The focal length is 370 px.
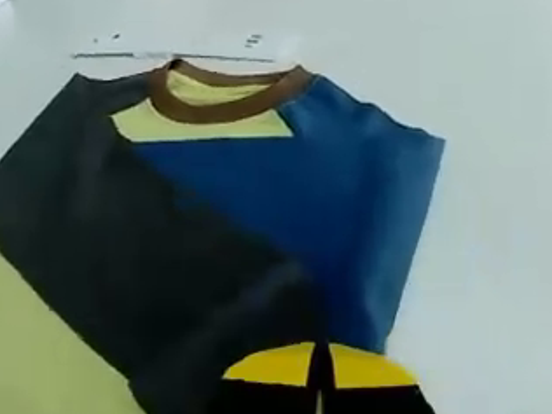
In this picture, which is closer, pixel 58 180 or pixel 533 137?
pixel 533 137

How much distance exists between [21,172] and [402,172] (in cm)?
27.9

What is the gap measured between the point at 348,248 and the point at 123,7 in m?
0.53

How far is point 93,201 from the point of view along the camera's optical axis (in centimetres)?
21.8

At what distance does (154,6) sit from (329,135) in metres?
0.40

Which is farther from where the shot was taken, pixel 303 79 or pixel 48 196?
pixel 303 79

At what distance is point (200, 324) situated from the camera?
0.528 ft

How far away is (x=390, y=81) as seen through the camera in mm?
266

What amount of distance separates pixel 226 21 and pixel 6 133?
0.904 feet

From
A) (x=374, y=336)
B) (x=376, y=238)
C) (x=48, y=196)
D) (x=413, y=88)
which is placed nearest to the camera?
(x=374, y=336)

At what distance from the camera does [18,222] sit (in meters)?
0.21

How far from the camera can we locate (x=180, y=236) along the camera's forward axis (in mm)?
194

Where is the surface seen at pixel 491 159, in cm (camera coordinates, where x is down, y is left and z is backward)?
(-2.8, -13.6, -20.2)

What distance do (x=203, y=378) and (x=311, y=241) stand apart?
82mm

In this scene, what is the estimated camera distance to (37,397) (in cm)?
14.6

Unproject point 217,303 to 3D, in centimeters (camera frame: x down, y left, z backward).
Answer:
(4.5, 2.8, -16.6)

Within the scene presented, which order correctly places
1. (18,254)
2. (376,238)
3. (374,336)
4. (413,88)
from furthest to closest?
(413,88), (18,254), (376,238), (374,336)

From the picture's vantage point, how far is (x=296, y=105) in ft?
0.82

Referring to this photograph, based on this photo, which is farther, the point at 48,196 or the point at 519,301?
the point at 48,196

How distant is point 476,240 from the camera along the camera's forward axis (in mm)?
171

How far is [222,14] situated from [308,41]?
13.9 cm

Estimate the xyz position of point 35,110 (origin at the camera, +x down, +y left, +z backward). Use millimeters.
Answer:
(-95, 261, -324)

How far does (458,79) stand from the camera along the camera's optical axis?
25.9 cm
